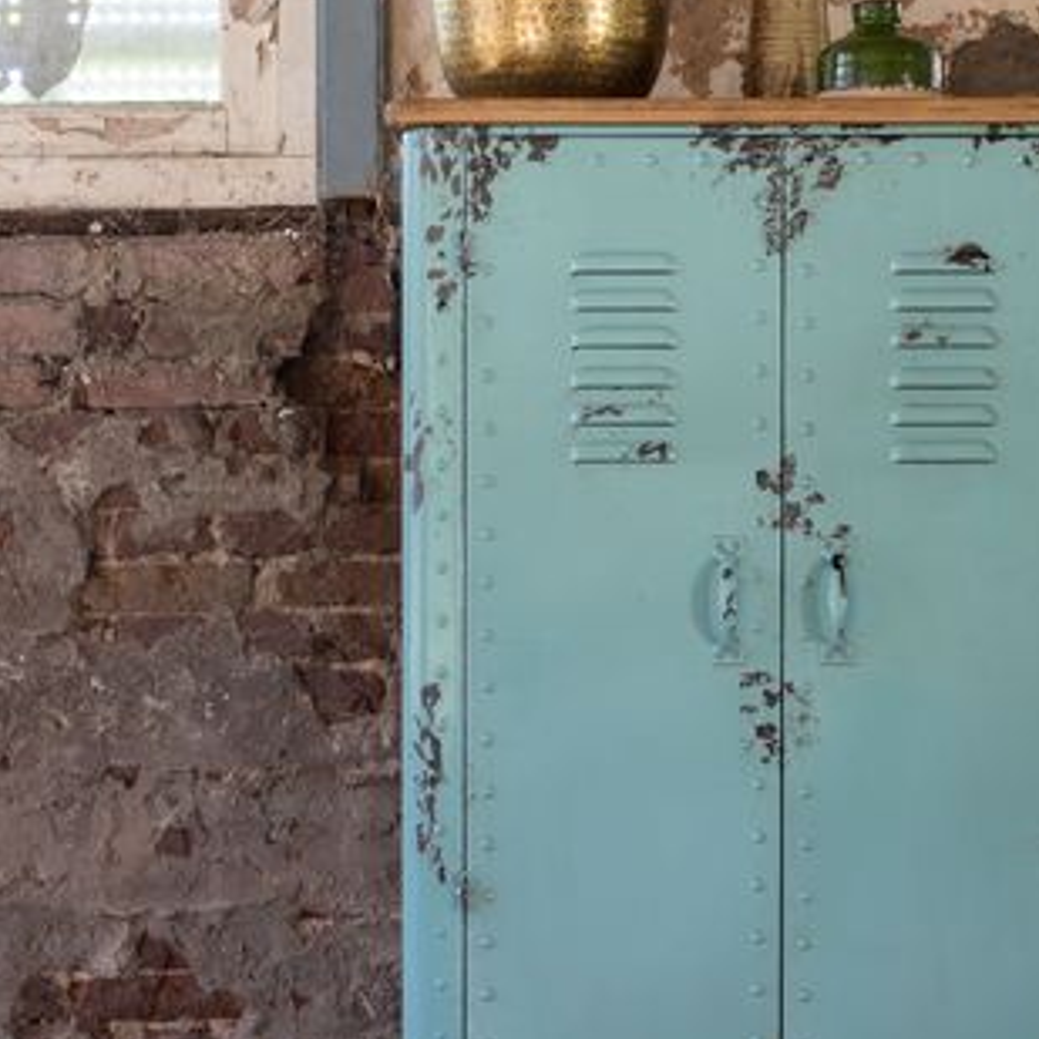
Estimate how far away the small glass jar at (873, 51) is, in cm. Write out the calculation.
Edges: (821, 59), (942, 60)
Actual span ≈ 15.6 cm
Span in pixels = √((942 - 821)² + (60 - 59)²) = 121 px
Focal length ≈ 2680 px
Distance = focal length × actual span / span in pixels = 2680 × 15.6 / 121 = 345.5 cm
